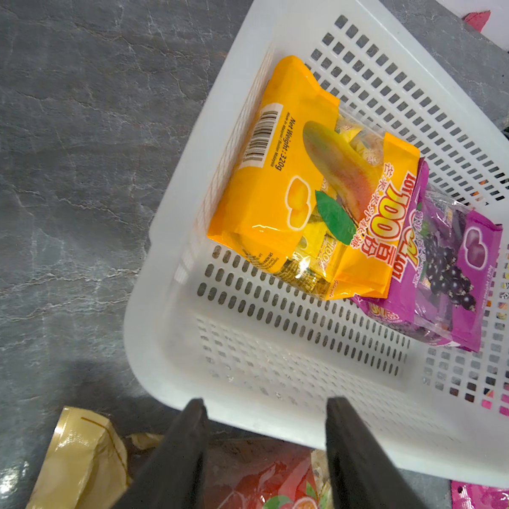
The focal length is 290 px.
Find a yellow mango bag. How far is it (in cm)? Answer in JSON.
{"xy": [293, 189], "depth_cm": 20.3}
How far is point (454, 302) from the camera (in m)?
0.267
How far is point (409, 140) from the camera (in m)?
0.275
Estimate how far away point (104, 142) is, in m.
0.217
